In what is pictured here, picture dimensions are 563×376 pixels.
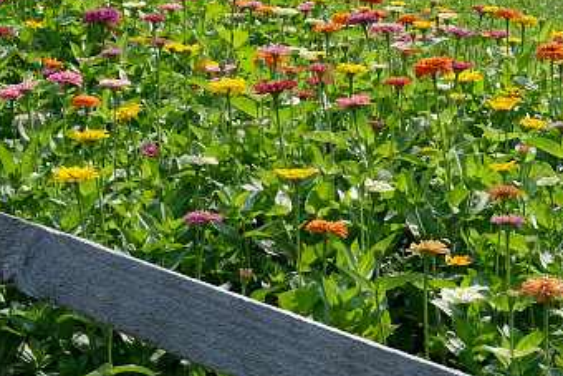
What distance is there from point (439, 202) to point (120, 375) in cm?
96

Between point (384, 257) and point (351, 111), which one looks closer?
point (384, 257)

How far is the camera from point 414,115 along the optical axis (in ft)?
13.5

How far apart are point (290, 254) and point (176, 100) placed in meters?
1.26

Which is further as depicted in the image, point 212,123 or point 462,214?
point 212,123

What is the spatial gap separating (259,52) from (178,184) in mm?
755

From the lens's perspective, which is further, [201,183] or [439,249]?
[201,183]

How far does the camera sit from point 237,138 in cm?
380

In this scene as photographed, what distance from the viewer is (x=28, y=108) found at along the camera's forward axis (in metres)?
4.12

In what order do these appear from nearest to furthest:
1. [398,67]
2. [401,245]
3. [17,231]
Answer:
[17,231]
[401,245]
[398,67]

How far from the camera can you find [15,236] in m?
2.42

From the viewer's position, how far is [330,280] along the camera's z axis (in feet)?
8.57

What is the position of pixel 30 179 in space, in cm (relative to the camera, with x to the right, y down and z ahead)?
(-69, -2, 340)

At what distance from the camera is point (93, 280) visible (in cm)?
228

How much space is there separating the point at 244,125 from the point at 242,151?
0.21 m

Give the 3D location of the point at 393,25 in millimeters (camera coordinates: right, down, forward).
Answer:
(398, -578, 4353)

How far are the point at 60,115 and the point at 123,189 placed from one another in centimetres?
101

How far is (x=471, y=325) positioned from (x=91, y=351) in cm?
88

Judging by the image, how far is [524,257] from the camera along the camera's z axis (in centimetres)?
296

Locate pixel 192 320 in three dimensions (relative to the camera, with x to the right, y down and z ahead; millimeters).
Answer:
(-150, 224, 2108)

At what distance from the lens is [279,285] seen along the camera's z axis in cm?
281

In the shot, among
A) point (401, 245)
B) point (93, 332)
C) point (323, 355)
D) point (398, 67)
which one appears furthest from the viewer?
point (398, 67)

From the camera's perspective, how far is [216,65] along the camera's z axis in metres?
4.09
